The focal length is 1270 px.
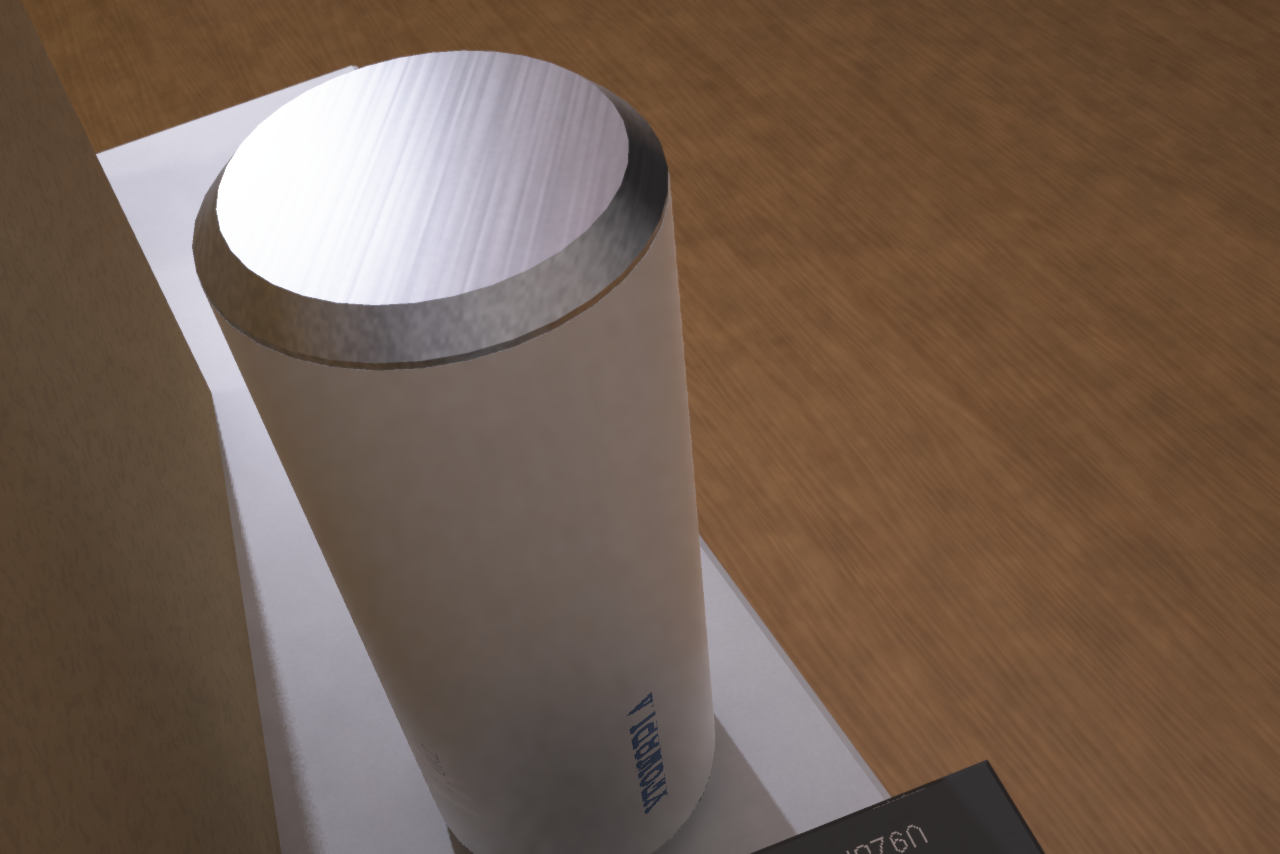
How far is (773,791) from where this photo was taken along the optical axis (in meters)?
0.229

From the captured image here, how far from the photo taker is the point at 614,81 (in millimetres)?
1865

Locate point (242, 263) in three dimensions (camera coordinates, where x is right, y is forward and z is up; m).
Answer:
(-0.041, 0.130, 0.017)

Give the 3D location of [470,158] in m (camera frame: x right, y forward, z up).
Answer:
(-0.018, 0.139, 0.029)

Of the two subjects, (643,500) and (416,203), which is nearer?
(416,203)

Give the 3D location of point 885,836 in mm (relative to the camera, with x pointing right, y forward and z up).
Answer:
(28, 147, -47)

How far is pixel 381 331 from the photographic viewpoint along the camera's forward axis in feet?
0.406

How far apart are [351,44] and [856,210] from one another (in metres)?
0.881

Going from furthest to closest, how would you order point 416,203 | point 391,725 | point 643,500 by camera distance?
point 391,725 > point 643,500 > point 416,203

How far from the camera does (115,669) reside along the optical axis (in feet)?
0.541

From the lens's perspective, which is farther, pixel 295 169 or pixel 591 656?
pixel 591 656

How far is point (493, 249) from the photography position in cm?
12.8

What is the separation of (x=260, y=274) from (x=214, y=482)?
0.161m

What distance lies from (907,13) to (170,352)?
1828 millimetres

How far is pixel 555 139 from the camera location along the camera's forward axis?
14.0 cm

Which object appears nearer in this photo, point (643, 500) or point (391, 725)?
point (643, 500)

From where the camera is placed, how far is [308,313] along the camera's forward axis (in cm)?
12.5

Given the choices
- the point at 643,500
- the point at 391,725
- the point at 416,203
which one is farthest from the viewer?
the point at 391,725

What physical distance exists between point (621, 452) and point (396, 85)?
0.051 meters

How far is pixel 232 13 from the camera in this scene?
6.869 feet

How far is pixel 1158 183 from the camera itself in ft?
5.275

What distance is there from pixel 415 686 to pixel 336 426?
56mm
